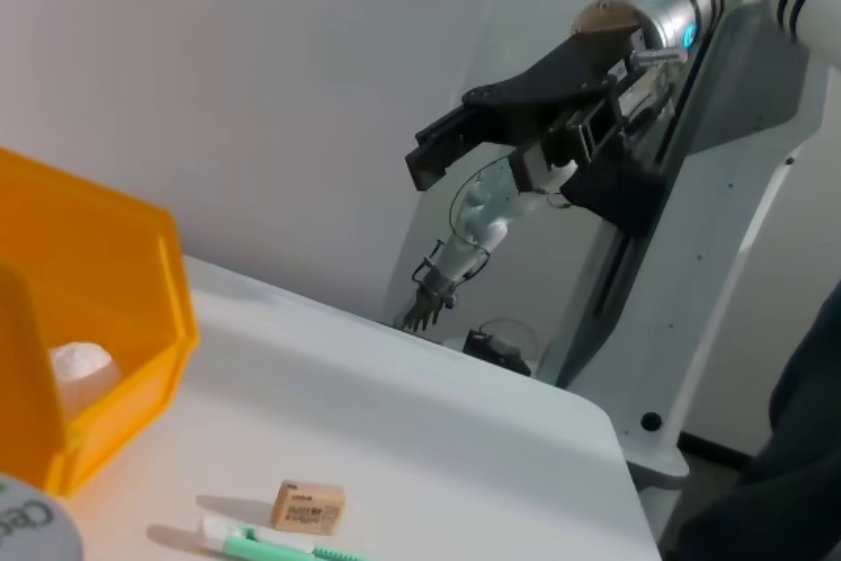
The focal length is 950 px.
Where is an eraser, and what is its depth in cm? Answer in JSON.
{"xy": [306, 506], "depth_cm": 46.8}
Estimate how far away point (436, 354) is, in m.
0.777
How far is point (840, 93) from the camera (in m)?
2.742
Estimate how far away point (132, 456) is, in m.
0.486
